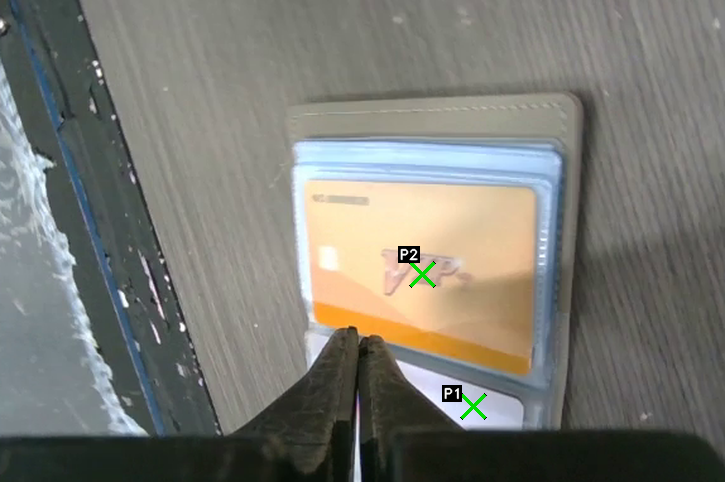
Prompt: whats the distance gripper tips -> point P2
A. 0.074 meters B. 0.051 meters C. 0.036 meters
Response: C.

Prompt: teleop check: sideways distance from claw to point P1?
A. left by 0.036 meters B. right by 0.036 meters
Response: B.

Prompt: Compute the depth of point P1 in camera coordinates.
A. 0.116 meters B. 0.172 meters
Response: B.

